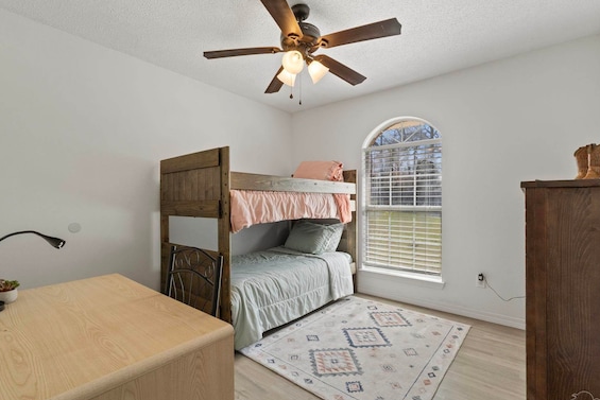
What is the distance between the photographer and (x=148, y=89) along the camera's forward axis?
2.68 m

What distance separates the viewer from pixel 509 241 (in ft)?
8.93

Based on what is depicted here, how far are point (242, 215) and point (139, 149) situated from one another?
4.29ft

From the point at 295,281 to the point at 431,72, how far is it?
2516 mm

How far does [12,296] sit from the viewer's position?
1.31 metres

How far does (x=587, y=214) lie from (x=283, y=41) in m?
1.76

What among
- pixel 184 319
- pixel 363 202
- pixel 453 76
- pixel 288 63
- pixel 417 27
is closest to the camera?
pixel 184 319

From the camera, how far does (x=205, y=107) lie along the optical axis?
10.4 feet

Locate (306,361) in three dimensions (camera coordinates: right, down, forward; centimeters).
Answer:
(4, 119, 211)

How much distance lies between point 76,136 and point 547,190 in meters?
2.94

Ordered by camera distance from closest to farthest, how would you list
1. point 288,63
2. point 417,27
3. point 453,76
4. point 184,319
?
point 184,319 → point 288,63 → point 417,27 → point 453,76

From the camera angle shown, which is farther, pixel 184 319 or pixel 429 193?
pixel 429 193

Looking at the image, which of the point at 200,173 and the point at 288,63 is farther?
the point at 200,173

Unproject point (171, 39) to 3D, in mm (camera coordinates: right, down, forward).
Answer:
(-1056, -1312, 2303)

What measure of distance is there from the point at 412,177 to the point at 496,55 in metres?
1.34

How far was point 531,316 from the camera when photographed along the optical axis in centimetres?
99

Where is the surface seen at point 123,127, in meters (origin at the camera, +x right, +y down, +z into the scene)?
(-1.59, -0.65, 2.51)

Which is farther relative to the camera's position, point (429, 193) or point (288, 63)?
point (429, 193)

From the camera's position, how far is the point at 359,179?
3687 mm

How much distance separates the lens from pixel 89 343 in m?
0.93

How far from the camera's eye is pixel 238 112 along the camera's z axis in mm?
3549

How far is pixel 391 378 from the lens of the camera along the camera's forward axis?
1.92m

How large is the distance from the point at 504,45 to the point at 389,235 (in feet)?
6.92
